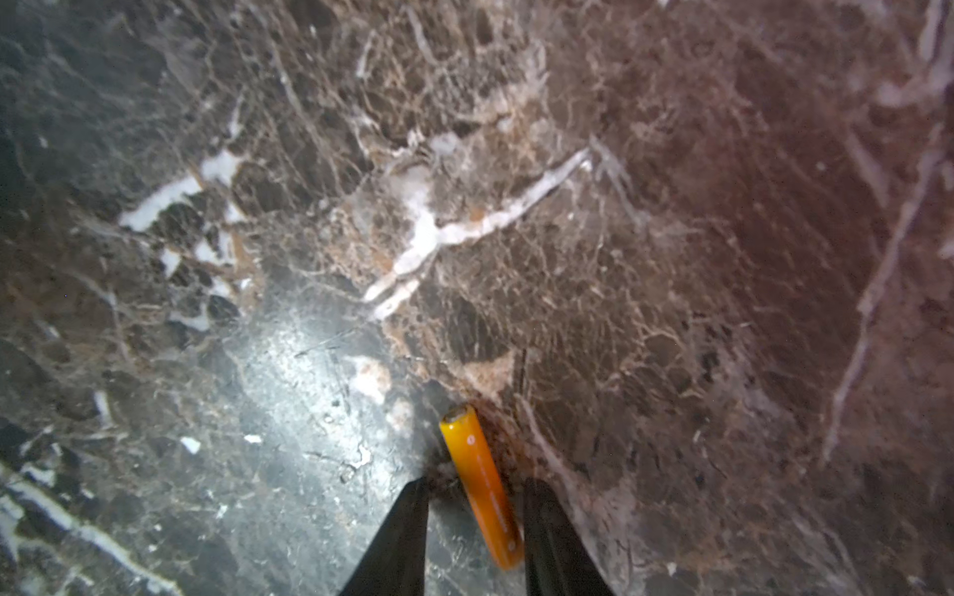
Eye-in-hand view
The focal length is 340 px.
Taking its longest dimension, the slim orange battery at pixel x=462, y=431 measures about 4.4 cm.
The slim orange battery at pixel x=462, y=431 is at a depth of 8.9 cm.
